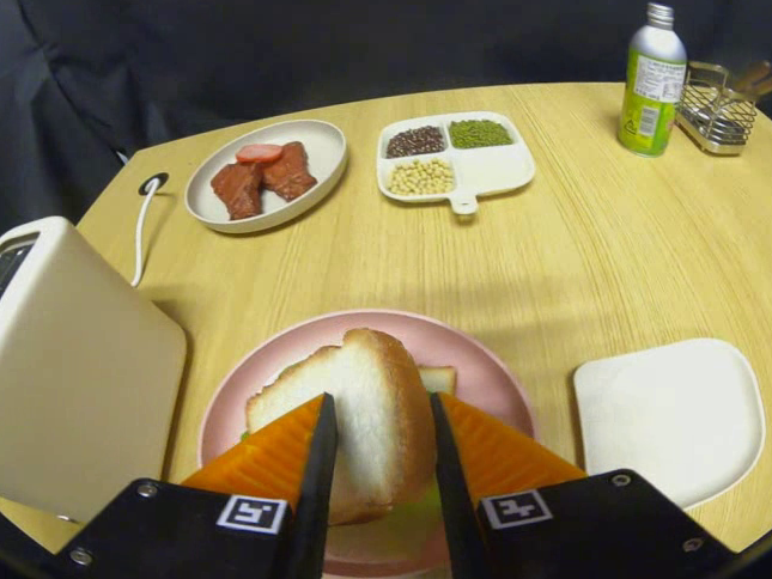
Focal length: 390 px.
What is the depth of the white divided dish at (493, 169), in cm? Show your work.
Physical span ~ 16.7 cm
Opposite edges: (377, 163), (534, 163)
Apparent span = 534 - 377 = 157 px
Depth = focal length * physical span / apparent span = 390 * 16.7 / 157 = 41.5 cm
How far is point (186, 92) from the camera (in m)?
0.703
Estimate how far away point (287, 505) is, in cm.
6.6
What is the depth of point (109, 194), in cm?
53.3
